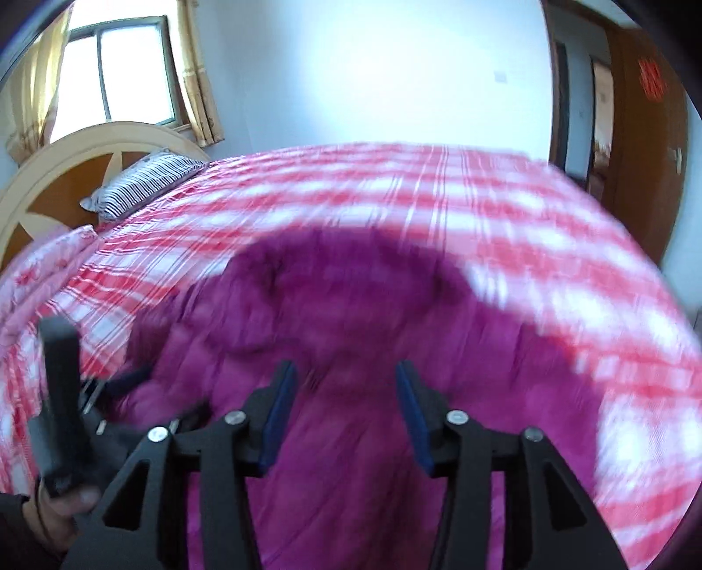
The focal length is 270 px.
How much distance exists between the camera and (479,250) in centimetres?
32.3

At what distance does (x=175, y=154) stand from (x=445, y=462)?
1.561m

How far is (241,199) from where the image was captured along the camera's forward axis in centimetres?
60.8

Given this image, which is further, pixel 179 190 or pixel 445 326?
pixel 179 190

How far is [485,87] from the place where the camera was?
4.034ft

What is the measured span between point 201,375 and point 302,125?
2114mm

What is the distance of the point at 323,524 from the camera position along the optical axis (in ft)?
0.361

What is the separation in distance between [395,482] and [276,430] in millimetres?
98

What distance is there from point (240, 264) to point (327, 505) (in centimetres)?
23.0

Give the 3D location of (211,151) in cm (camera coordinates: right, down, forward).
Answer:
(-97.4, -109.0, 160.3)

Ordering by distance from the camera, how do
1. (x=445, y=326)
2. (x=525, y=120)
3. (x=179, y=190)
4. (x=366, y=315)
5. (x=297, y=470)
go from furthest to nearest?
(x=525, y=120) → (x=179, y=190) → (x=366, y=315) → (x=445, y=326) → (x=297, y=470)

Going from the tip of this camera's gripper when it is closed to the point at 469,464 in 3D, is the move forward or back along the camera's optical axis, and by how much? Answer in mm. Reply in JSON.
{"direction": "back", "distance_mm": 76}

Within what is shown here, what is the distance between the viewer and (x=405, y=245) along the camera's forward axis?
23.5 centimetres

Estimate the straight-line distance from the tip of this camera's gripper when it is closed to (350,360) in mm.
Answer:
81

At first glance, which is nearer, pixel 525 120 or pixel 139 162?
pixel 139 162

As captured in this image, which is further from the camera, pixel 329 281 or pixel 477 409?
pixel 329 281

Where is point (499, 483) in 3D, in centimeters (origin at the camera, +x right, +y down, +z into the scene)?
(9.3, 11.1, 11.2)

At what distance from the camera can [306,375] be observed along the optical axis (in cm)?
20.3

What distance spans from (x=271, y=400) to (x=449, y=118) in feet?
6.731

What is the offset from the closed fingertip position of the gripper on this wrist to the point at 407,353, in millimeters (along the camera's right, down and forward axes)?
(46, 4, 62)

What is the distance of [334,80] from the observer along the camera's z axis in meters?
1.484

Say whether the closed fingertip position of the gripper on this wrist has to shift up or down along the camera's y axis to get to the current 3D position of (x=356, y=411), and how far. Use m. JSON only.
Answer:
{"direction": "down", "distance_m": 0.040}

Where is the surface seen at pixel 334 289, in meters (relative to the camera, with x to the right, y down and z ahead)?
(-0.009, -0.009, 0.274)

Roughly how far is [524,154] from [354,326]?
1.090 m

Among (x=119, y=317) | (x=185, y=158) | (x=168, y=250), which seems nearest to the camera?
(x=119, y=317)

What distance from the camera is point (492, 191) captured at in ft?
1.579

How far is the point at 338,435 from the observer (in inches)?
6.21
